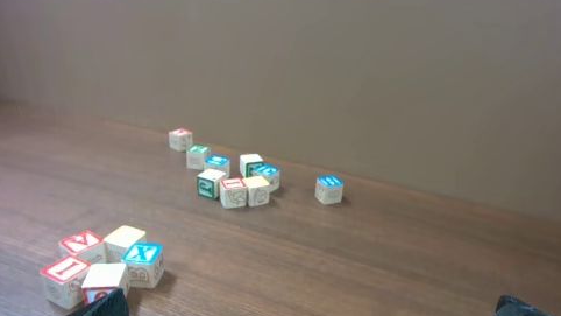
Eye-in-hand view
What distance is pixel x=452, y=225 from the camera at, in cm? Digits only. 49.2
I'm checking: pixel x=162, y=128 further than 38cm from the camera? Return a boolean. true
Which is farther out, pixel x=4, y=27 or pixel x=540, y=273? pixel x=4, y=27
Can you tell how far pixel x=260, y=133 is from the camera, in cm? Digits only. 69.4
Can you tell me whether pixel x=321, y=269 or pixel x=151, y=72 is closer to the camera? pixel x=321, y=269
